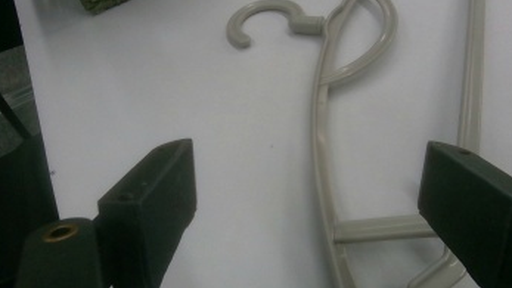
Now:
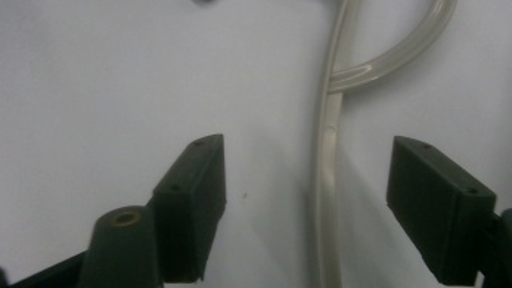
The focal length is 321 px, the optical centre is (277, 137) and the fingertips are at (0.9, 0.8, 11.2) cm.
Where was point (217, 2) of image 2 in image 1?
[250, 48]
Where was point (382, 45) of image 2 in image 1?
[354, 58]
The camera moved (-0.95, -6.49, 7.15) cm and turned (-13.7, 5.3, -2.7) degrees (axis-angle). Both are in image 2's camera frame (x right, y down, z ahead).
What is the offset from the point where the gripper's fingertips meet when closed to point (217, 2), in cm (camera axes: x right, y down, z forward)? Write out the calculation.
Match in image 1: (250, 48)
Lens distortion: small
Corrected for the turn = (250, 48) rotated by (13.7, -5.3, 2.7) degrees = (222, -46)
Shift in y = -46 − 2 = -48 px
Pixels from centre = -46 − 137 = -183 px
Depth = (focal length × move down − pixels from centre × move ahead) / shift = (321 × (-6.49) − (-183) × 7.15) / (-48) = (-2083.29 − (-1308.45)) / (-48) = -774.84 / (-48) = 16.1 cm
Right of the camera = (x − centre x) × depth / focal length = (217 − 277) × 16.1 / 321 = -3.0 cm
Down from the camera = (y − centre y) × depth / focal length = (2 − 137) × 16.1 / 321 = -6.8 cm
From the fingertips = (right, down, depth) − fingertips = (-3.0, -6.8, 16.1) − (0.9, 0.8, 11.2) = (-3.9, -7.6, 4.9) cm
Between the fingers? no
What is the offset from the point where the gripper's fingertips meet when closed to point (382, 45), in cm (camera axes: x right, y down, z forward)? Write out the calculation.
Match in image 1: (354, 58)
Lens distortion: small
Corrected for the turn = (354, 58) rotated by (13.7, -5.3, 2.7) degrees = (334, -24)
Shift in y = -24 − 45 = -69 px
Pixels from centre = -24 − 137 = -161 px
Depth = (focal length × move down − pixels from centre × move ahead) / shift = (321 × (-6.49) − (-161) × 7.15) / (-69) = (-2083.29 − (-1151.15)) / (-69) = -932.14 / (-69) = 13.5 cm
Right of the camera = (x − centre x) × depth / focal length = (382 − 277) × 13.5 / 321 = 4.4 cm
Down from the camera = (y − centre y) × depth / focal length = (45 − 137) × 13.5 / 321 = -3.9 cm
From the fingertips = (right, down, depth) − fingertips = (4.4, -3.9, 13.5) − (0.9, 0.8, 11.2) = (3.5, -4.7, 2.3) cm
Between the fingers? no
